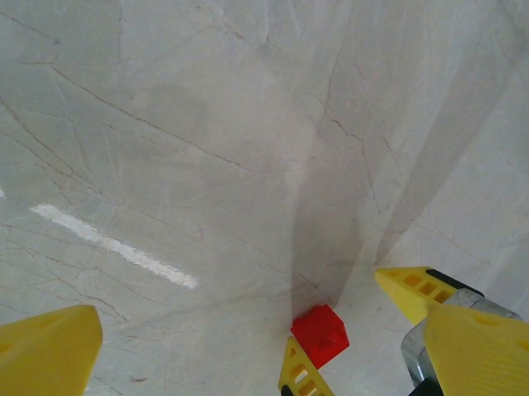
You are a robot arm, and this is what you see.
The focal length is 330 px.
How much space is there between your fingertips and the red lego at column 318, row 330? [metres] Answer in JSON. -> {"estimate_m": 0.139}
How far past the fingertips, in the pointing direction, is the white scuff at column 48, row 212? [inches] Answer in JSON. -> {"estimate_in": 1.7}
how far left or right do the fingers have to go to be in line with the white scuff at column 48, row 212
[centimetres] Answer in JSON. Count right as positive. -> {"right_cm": -8.4}
